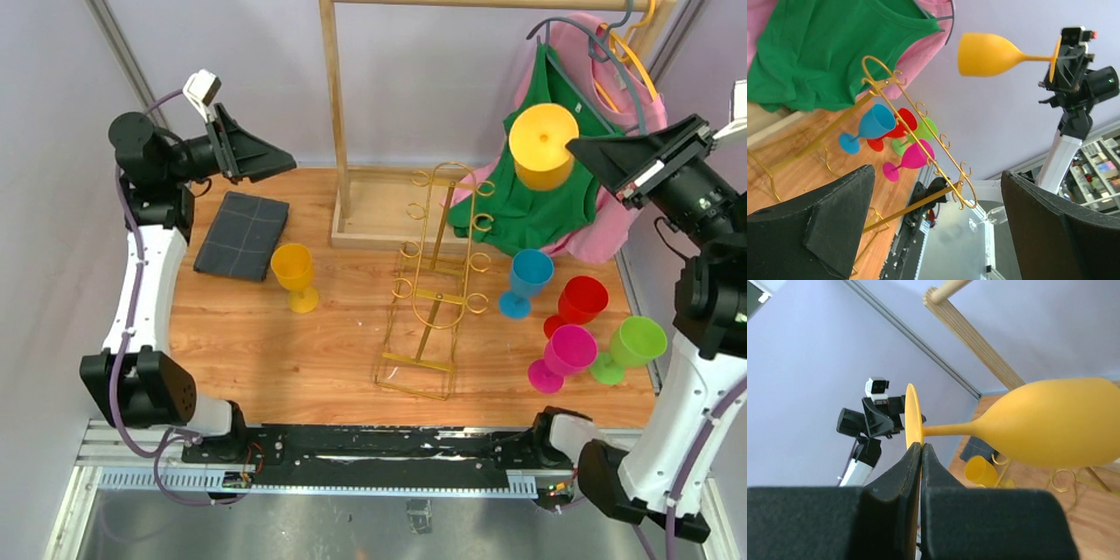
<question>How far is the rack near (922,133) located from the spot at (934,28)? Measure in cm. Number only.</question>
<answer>35.4</answer>
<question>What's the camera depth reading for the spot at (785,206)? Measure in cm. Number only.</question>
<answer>7.8</answer>
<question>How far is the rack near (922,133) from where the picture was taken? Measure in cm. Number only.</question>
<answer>81.0</answer>
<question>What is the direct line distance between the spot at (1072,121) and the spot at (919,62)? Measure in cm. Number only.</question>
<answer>43.3</answer>
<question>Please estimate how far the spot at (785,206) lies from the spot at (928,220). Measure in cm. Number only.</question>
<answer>80.4</answer>
